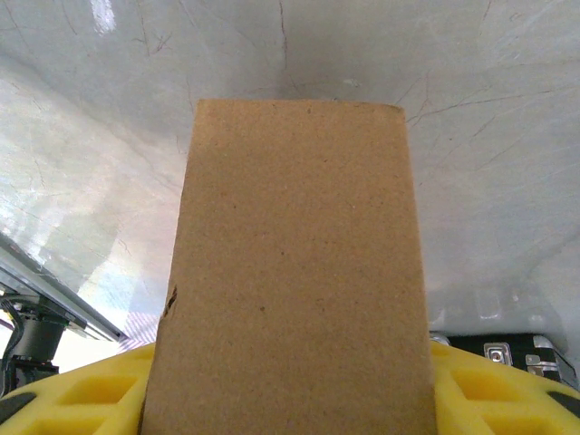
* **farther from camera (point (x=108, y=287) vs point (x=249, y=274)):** point (x=108, y=287)
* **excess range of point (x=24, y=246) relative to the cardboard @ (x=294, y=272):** 22.5 cm
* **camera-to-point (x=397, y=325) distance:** 6.2 cm
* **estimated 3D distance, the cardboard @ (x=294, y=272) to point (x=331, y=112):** 3.4 cm
